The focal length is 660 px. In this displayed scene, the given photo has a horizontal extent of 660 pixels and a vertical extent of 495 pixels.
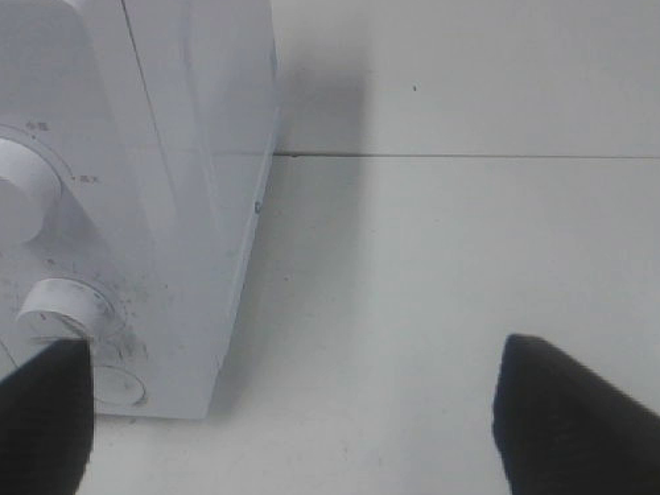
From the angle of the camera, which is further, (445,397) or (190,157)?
(445,397)

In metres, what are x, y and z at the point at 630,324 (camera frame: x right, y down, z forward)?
(0.179, 0.045, 0.410)

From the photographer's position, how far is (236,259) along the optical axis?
404mm

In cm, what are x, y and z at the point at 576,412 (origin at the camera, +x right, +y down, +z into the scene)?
(3.4, 2.3, 9.6)

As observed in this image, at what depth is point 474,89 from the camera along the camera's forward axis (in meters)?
0.596

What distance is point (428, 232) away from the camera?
469 mm

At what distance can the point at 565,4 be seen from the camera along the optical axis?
2.291ft

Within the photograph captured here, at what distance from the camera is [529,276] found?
43.8cm

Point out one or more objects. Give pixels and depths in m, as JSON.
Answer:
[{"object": "microwave", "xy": [169, 186], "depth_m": 0.275}]

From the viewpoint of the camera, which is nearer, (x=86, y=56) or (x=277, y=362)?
(x=86, y=56)

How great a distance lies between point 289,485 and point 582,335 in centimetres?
19.3

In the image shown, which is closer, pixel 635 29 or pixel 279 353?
pixel 279 353

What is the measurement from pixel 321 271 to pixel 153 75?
221 mm

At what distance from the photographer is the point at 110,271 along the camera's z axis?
271mm

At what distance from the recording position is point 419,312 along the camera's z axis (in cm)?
42.0

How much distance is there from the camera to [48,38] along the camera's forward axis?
0.199m

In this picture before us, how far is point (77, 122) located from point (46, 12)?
0.039m

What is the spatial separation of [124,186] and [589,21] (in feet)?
1.912
